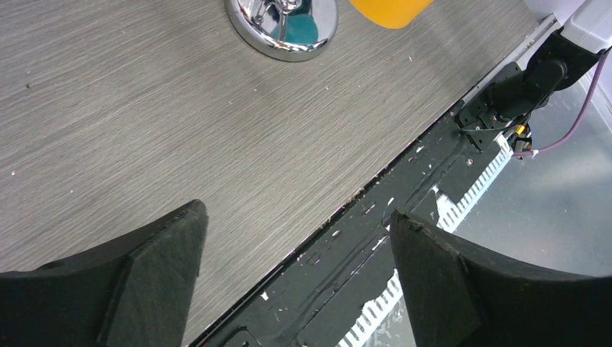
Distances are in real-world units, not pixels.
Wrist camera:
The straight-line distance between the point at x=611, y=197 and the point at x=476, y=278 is 30.0 in.
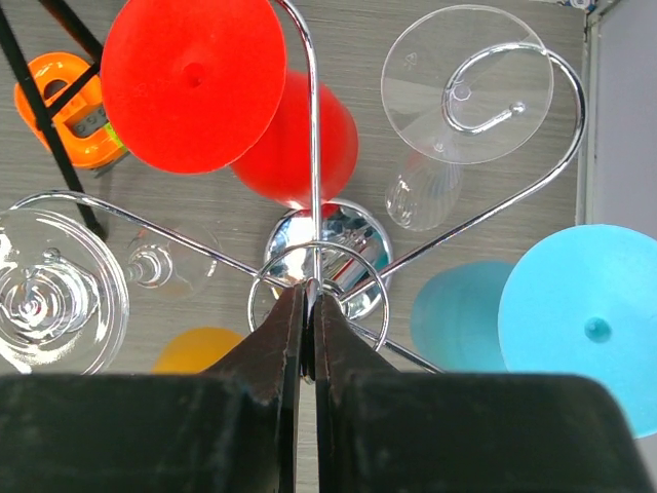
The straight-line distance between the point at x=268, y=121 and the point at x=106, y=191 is 17.4 in.
